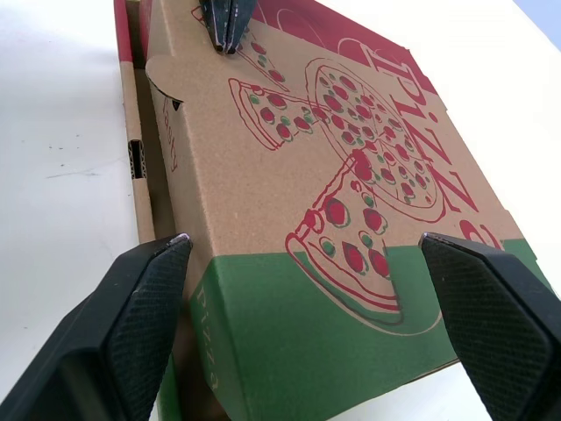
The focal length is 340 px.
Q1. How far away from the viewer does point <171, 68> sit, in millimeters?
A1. Maybe 115 mm.

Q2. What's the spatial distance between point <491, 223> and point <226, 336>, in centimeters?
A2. Close to 18.0 cm.

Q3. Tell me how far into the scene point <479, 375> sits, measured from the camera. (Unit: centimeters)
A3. 7.4 cm, roughly.

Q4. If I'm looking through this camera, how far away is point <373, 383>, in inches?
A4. 3.7 in from the camera.

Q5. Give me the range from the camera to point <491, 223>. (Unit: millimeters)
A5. Its depth is about 198 mm.

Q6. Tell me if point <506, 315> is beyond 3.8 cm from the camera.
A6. Yep.

